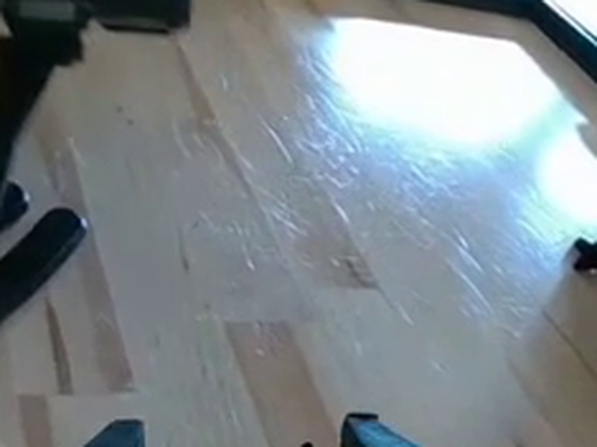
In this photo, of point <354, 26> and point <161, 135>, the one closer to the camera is point <161, 135>.
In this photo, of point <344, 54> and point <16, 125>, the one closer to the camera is point <16, 125>.
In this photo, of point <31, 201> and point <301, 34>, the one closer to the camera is point <31, 201>.
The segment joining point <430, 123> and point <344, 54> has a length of 81 mm.
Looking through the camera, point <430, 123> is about 544 mm away.
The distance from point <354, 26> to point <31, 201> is 343 mm.
